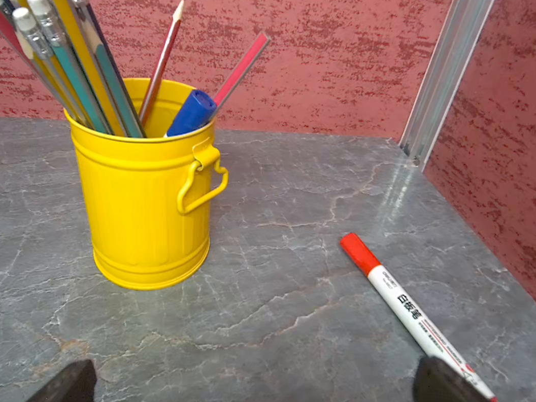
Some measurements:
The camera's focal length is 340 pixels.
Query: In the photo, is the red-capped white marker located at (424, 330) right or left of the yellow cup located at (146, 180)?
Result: right
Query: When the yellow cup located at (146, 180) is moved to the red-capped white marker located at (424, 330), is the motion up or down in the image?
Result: down
